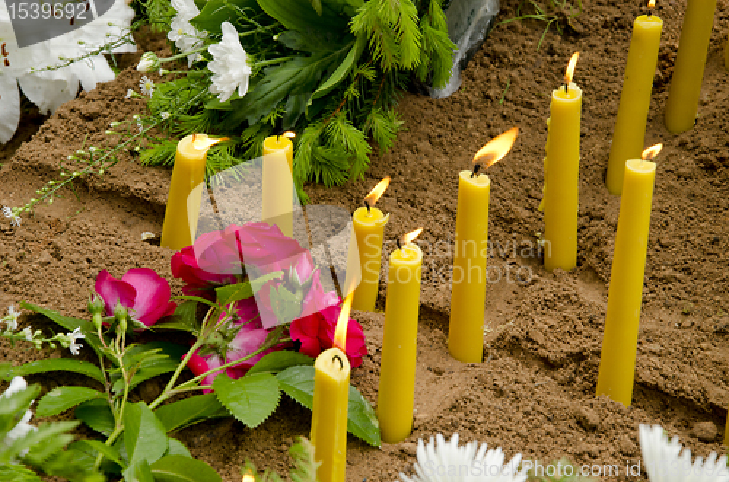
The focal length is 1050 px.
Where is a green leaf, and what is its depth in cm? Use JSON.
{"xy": [356, 405], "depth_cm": 65.9}
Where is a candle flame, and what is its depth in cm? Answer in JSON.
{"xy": [343, 322], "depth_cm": 55.2}
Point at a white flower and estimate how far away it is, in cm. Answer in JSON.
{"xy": [229, 64], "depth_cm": 82.4}
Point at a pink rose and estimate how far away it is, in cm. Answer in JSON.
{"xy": [136, 294], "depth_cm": 68.5}
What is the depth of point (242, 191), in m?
0.867
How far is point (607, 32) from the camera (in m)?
0.962
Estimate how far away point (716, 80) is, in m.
0.918
